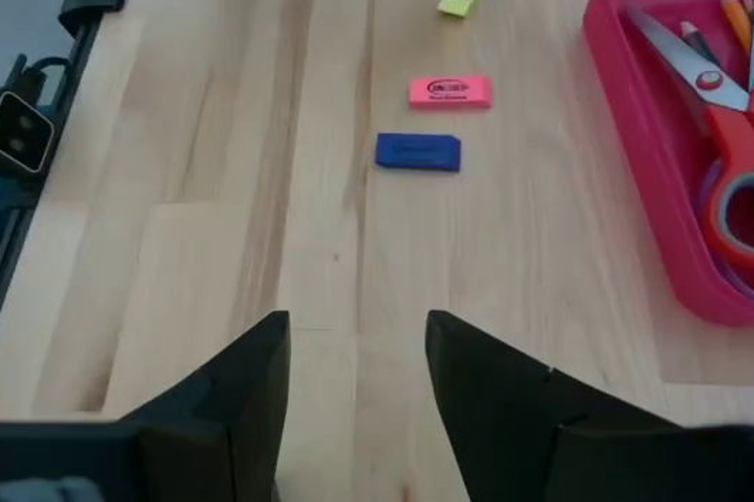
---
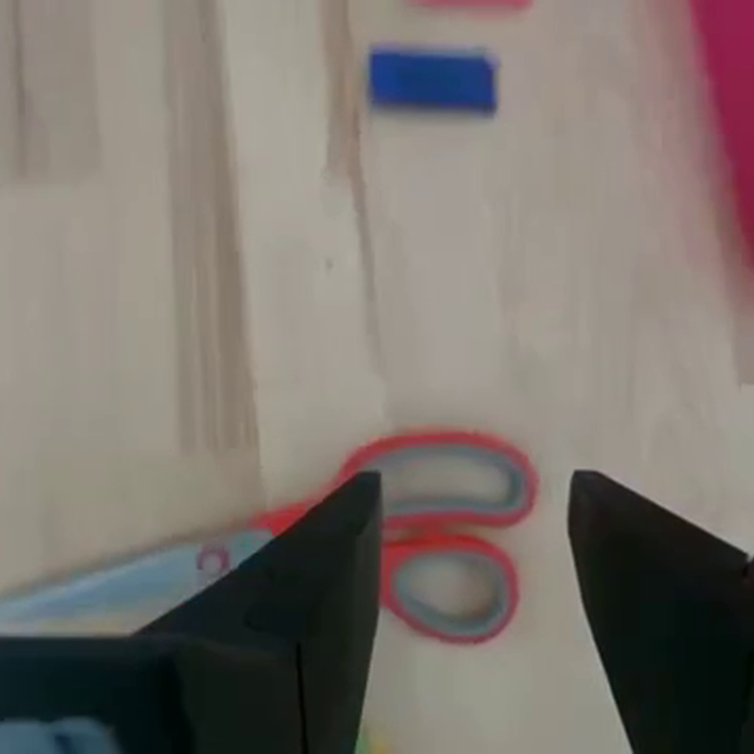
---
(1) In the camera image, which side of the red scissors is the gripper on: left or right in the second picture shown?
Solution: right
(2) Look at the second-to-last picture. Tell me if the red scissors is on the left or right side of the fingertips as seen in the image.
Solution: right
